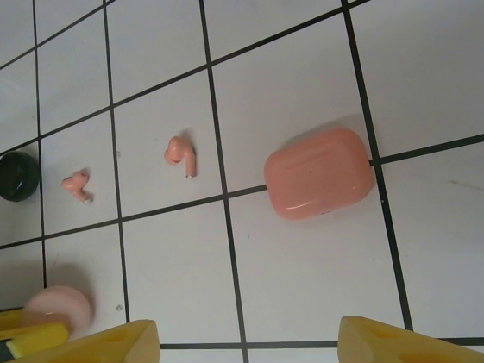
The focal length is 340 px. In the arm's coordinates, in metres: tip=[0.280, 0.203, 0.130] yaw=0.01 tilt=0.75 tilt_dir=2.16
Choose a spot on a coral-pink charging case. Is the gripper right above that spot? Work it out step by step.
Coral-pink charging case: at (318, 176)
Spot straight below the gripper: (340, 293)
Gap right in the image ≈ -0.003 m
Gap up in the image ≈ 0.065 m
Image right, in the arm's axes = (cos(yaw), sin(yaw)) = (cos(0.01), sin(0.01)) = (1.000, 0.010)
Image up, in the arm's axes = (-sin(yaw), cos(yaw)) = (-0.010, 1.000)
Move = gap right · image right + gap up · image up = -0.003 · (1.000, 0.010) + 0.065 · (-0.010, 1.000) = (-0.004, 0.065) m
Goal = tip + move = (0.280, 0.203) + (-0.004, 0.065) = (0.276, 0.268) m
Length of the move = √((-0.004)² + 0.065²) = 0.065 m
Lined up (within 0.02 m)? 0.065 ≥ 0.02, so no
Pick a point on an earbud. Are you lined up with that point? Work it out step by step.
Earbud: at (180, 150)
Spot straight below the gripper: (340, 293)
Gap right in the image ≈ -0.103 m
Gap up in the image ≈ 0.099 m
Image right, in the arm's axes = (cos(yaw), sin(yaw)) = (cos(0.01), sin(0.01)) = (1.000, 0.010)
Image up, in the arm's axes = (-sin(yaw), cos(yaw)) = (-0.010, 1.000)
Move = gap right · image right + gap up · image up = -0.103 · (1.000, 0.010) + 0.099 · (-0.010, 1.000) = (-0.104, 0.098) m
Goal = tip + move = (0.280, 0.203) + (-0.104, 0.098) = (0.176, 0.301) m
Length of the move = √((-0.104)² + 0.098²) = 0.143 m
Lined up (within 0.02 m)? 0.143 ≥ 0.02, so no
